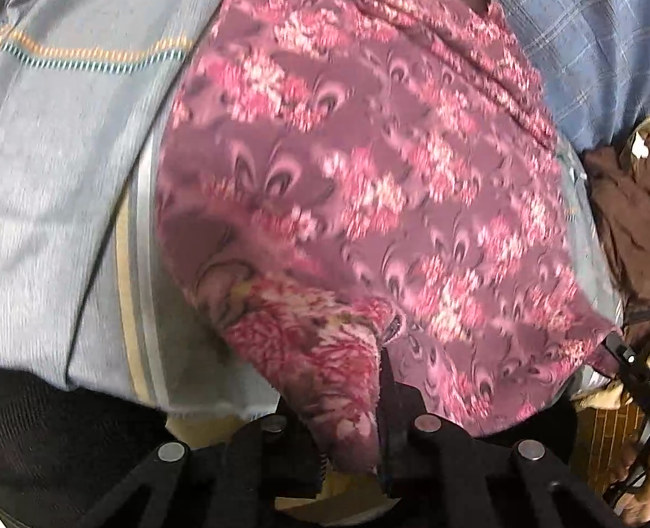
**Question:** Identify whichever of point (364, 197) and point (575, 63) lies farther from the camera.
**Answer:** Point (575, 63), it's more distant.

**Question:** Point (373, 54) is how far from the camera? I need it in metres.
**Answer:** Close to 0.22 metres.

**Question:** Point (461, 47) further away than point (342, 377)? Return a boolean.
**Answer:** true

